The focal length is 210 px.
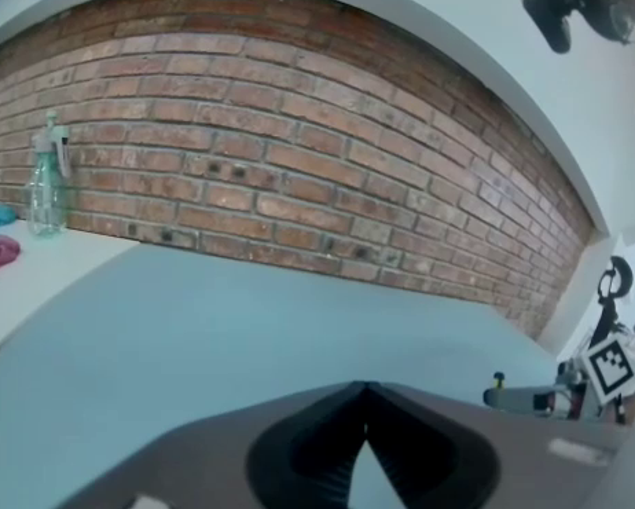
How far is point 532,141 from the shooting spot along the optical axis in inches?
18.42

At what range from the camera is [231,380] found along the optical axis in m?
0.210

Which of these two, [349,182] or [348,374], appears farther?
[349,182]

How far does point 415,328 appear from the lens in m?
0.401

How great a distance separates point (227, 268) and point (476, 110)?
789 mm

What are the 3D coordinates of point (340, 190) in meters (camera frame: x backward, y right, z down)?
(-0.498, 0.051, -0.155)

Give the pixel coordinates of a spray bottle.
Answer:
(47, 193)

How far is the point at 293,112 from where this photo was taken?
0.436 metres

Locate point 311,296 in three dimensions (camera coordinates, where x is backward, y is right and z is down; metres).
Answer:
(-0.438, -0.014, 0.088)

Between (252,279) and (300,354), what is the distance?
227mm

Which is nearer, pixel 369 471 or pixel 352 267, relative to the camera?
pixel 369 471

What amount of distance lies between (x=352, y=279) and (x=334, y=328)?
24.2 cm

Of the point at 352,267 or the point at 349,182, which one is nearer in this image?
the point at 349,182

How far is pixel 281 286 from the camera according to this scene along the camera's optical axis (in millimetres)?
448

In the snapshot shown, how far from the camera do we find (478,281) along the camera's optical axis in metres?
0.629

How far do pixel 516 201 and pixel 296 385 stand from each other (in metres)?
0.876

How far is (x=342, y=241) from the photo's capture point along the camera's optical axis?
0.538 metres

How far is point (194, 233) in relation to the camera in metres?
0.495
